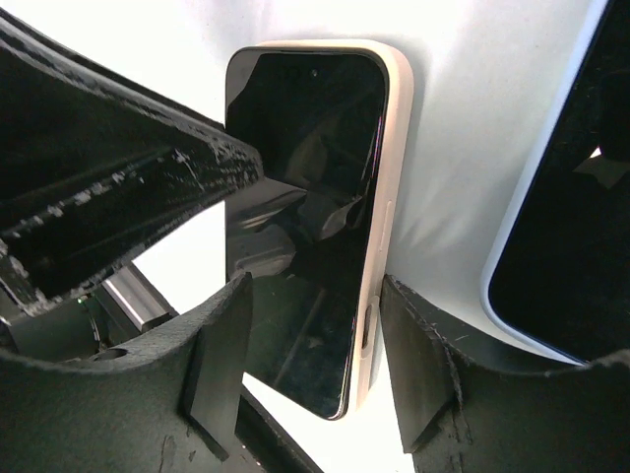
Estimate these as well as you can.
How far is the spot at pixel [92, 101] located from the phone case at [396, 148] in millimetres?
Around 89 millimeters, point to point.
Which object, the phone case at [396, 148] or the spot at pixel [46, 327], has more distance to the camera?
It's the spot at pixel [46, 327].
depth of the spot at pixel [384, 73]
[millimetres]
The spot at pixel [384, 73] sits about 115 millimeters away.
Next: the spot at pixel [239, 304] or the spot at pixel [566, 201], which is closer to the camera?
Should be the spot at pixel [566, 201].
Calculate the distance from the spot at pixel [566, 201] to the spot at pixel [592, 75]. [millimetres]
About 31 millimeters, straight-line.
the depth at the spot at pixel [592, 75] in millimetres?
Estimated at 91 millimeters.
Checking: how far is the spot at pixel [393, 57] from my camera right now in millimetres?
About 115 millimeters from the camera.
